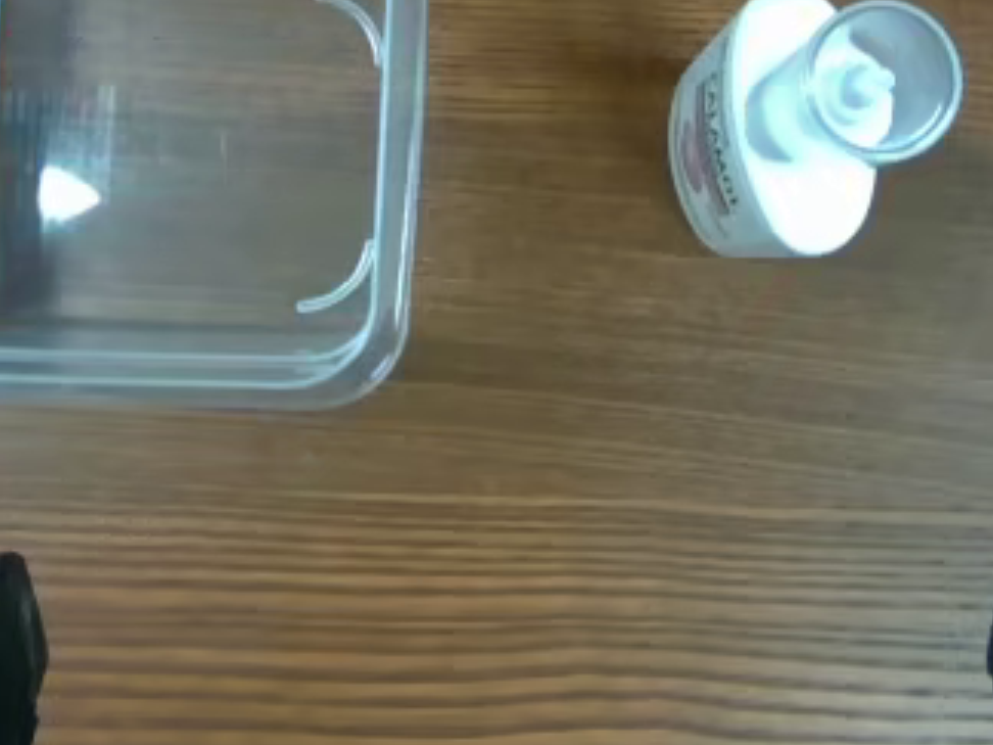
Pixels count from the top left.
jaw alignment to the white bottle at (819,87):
Right by 5.0 cm; up by 2.1 cm.
